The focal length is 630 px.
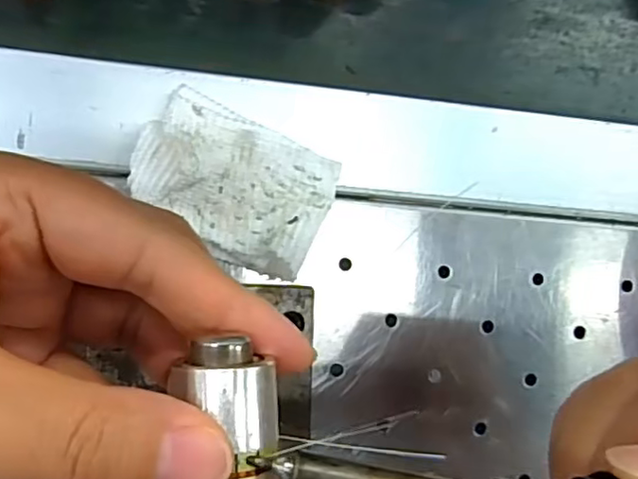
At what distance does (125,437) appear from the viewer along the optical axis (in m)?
0.114

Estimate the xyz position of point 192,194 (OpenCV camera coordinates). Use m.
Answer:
(-0.045, -0.016, 0.213)

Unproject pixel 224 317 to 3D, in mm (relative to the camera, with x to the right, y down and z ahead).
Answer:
(-22, 18, 140)

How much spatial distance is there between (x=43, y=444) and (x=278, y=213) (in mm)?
132

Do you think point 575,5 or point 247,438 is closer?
point 247,438

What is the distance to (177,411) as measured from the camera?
12.2 cm

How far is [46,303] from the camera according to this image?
0.494 ft

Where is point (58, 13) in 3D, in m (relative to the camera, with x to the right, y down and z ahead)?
(-0.096, -0.083, 0.223)

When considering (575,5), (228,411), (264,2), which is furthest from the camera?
(575,5)

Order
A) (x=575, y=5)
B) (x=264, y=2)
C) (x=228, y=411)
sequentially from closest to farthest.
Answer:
1. (x=228, y=411)
2. (x=264, y=2)
3. (x=575, y=5)

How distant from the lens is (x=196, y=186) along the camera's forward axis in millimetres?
213

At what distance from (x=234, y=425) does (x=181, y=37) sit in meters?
0.154

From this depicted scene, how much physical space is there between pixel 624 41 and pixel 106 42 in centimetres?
21.0

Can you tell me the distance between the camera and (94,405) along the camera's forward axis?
113 mm

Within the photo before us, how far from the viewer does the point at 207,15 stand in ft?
0.761

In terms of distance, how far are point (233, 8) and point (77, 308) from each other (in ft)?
0.432

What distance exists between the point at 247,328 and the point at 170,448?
1.29 inches

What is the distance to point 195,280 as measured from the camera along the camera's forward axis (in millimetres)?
138

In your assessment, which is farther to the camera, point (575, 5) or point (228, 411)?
point (575, 5)

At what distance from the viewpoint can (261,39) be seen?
0.787ft

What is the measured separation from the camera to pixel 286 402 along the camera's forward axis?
218 mm

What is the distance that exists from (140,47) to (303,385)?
0.137 m
